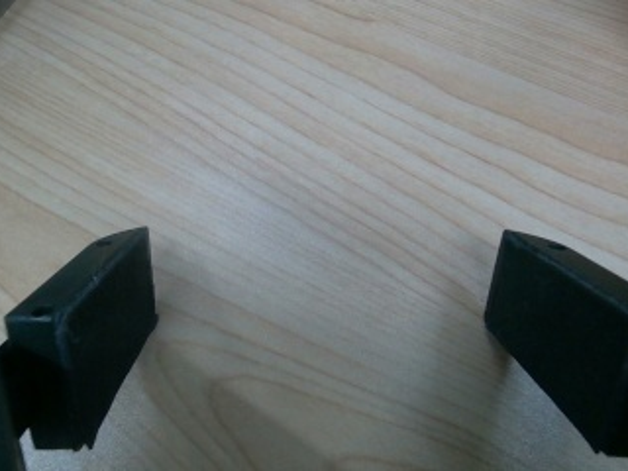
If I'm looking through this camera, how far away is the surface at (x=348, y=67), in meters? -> ~0.142m
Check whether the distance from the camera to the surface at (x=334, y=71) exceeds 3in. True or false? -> True
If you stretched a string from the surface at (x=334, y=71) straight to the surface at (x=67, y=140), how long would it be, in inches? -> ~3.4in
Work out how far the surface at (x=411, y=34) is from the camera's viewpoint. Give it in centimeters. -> ~15.2cm
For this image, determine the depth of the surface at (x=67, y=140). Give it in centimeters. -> ~12.1cm
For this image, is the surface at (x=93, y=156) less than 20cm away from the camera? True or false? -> True
